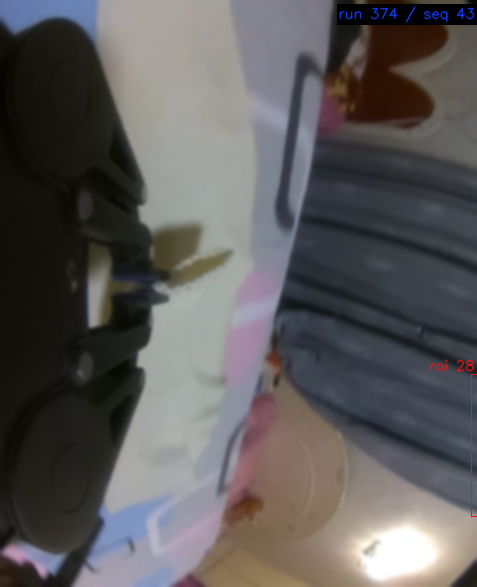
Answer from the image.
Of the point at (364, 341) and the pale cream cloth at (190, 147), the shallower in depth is the pale cream cloth at (190, 147).
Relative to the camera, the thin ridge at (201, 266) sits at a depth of 16 cm.
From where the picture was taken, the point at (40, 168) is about 4 cm away.
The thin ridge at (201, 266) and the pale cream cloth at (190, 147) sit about 9 cm from each other.
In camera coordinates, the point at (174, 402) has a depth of 26 cm.
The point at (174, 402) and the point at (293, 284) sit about 104 cm from each other.
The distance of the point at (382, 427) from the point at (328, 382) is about 36 cm.
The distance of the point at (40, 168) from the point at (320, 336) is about 119 cm.
